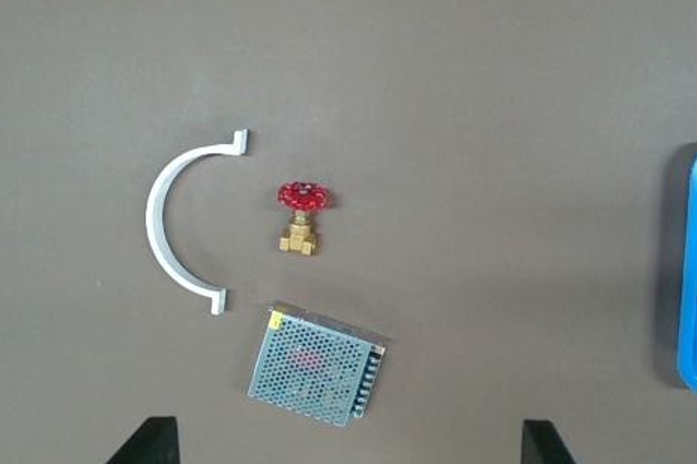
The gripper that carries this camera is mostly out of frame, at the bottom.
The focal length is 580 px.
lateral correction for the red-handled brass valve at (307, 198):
Left
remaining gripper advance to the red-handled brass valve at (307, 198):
43.2 centimeters
